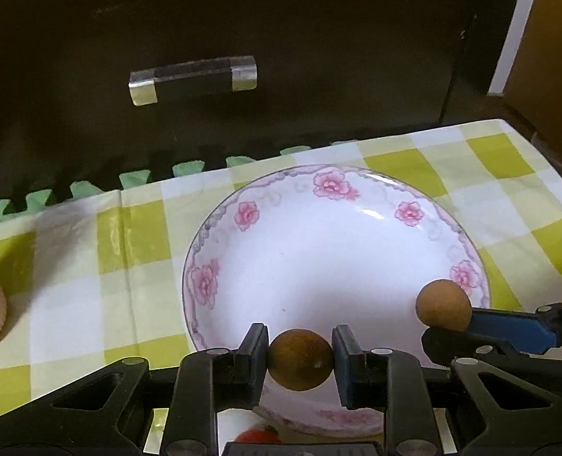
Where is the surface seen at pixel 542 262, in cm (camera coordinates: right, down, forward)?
(20.9, 2.6, 26.2)

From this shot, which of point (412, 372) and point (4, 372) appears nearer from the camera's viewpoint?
point (412, 372)

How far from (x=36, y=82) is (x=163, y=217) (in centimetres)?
14.4

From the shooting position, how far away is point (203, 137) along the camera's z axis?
0.308 meters

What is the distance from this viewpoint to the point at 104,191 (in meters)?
0.317

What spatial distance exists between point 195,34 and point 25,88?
0.437 ft

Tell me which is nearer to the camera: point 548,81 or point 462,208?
point 462,208

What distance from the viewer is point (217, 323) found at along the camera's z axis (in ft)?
0.702

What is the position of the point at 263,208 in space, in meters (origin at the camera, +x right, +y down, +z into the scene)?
(-0.012, -0.013, 0.265)

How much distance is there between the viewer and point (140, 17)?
22.3 cm

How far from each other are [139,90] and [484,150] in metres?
0.307

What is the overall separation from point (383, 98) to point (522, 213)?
0.516 ft

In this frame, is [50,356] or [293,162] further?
[293,162]

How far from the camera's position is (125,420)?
0.231 ft

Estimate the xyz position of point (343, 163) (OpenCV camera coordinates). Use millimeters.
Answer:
(52, -54, 321)

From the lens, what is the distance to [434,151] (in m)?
0.332

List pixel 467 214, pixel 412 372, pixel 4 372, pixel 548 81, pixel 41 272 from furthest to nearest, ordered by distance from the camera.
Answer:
pixel 548 81 → pixel 467 214 → pixel 41 272 → pixel 4 372 → pixel 412 372

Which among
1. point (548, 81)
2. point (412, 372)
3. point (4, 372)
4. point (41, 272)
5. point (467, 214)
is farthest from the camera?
point (548, 81)

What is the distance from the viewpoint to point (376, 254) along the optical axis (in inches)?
10.22

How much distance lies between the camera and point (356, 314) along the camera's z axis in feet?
0.765

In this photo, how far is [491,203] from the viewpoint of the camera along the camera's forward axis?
0.298 m

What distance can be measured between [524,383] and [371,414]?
0.122 m

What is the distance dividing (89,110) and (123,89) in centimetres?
3.2
